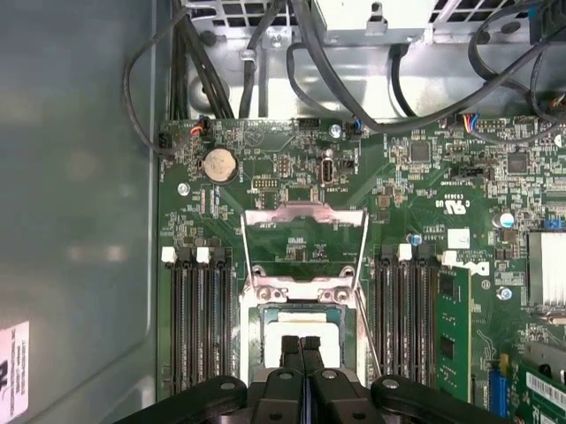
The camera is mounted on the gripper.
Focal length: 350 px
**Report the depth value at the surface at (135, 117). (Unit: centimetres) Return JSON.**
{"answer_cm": 18.5}

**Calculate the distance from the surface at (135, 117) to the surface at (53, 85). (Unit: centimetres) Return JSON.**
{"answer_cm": 5.8}

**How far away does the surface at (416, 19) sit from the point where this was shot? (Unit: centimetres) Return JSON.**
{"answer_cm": 13.5}

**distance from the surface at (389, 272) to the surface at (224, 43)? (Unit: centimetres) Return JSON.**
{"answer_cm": 18.6}

